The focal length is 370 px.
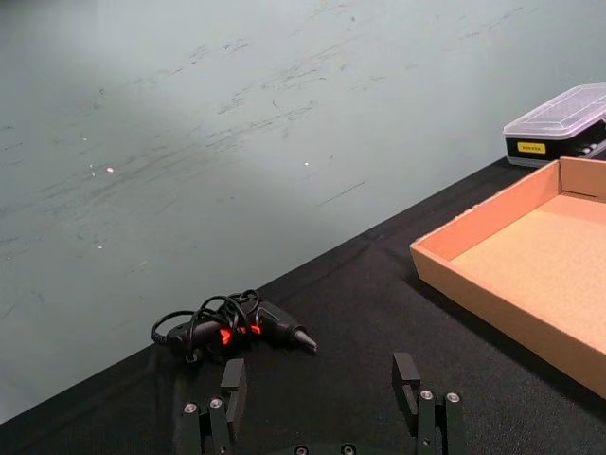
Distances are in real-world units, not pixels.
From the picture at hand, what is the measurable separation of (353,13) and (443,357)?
0.618 m

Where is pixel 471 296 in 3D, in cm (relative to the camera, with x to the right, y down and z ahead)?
(13.1, 5.9, 29.4)

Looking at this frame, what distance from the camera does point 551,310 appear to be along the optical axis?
10.81 inches

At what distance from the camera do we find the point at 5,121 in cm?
56.7

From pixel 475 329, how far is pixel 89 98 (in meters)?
0.629

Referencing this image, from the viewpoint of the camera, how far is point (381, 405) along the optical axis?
0.263 metres

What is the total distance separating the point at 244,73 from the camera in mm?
646

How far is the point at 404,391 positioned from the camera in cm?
16.1

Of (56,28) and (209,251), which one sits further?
(209,251)

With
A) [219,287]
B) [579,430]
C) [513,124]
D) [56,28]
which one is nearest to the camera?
[579,430]

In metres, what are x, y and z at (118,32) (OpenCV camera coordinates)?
(-0.289, -0.294, 0.574)

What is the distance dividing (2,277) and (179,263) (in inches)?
11.33

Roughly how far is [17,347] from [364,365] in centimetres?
68.6

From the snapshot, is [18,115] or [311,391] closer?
[311,391]

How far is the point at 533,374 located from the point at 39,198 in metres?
0.707

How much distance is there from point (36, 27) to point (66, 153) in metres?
0.183

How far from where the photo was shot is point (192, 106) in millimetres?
637

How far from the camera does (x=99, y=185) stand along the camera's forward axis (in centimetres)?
63.0

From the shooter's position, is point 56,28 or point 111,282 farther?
point 111,282

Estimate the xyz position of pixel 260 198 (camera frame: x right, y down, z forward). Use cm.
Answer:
(-8.4, -4.5, 72.0)

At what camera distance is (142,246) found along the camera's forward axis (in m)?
0.680

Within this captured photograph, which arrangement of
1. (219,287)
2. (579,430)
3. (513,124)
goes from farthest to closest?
(219,287) > (513,124) > (579,430)

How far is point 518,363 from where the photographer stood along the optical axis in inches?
9.91
